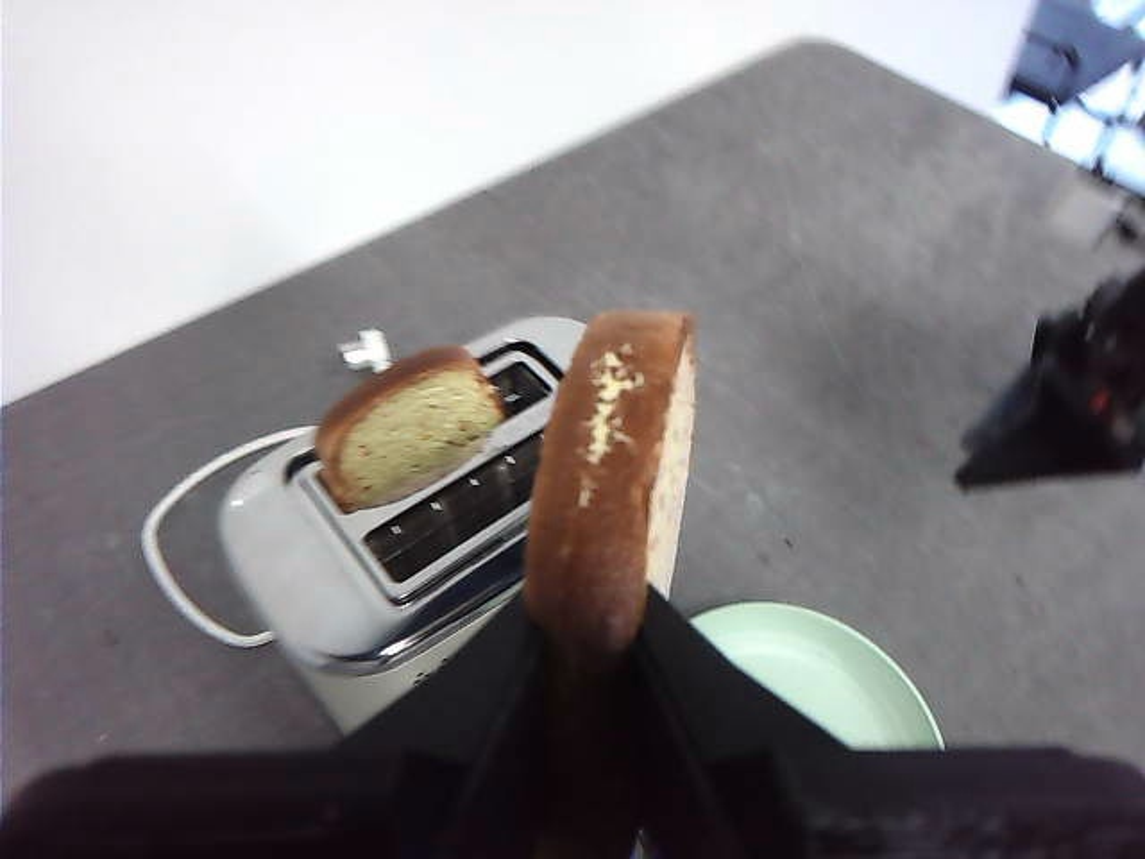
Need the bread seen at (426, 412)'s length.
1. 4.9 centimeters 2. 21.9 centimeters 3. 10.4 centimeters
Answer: 3
